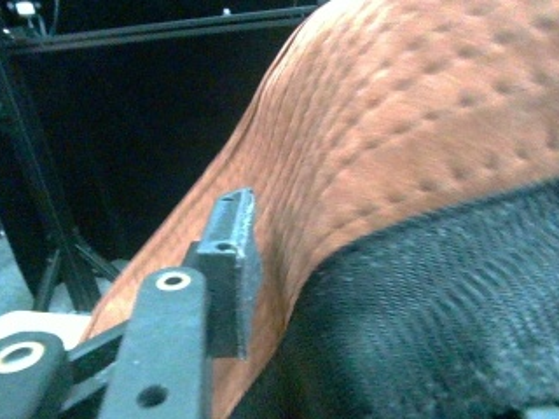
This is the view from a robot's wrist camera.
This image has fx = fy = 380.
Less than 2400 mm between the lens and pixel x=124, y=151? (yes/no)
yes
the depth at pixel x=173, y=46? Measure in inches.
43.4 in
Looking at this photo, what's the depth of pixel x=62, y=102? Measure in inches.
49.7 in
